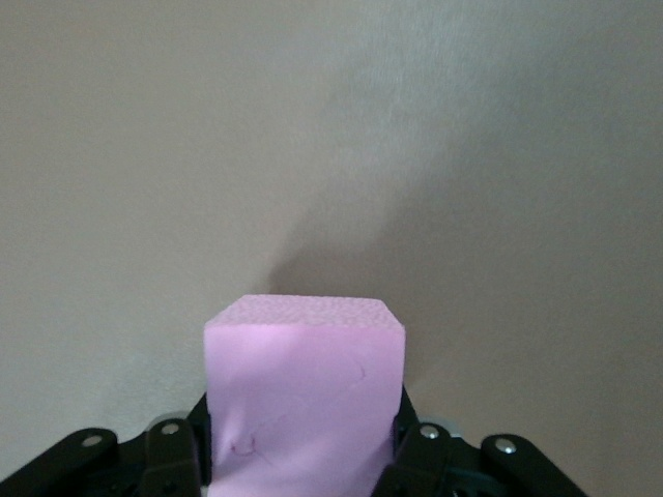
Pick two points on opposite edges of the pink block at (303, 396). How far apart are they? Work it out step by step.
Actual size ≈ 5.7 cm
Edges: (207, 396), (399, 396)
Size in the image = 399 − 207 = 192 px
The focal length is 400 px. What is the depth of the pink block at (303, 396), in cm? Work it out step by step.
Depth = focal length × actual size / size in the image = 400 × 5.7 / 192 = 11.9 cm
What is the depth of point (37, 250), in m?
0.190
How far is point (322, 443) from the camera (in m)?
0.119
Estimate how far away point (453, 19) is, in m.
0.186
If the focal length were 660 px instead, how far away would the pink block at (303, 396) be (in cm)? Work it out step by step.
Depth = focal length × actual size / size in the image = 660 × 5.7 / 192 = 19.6 cm
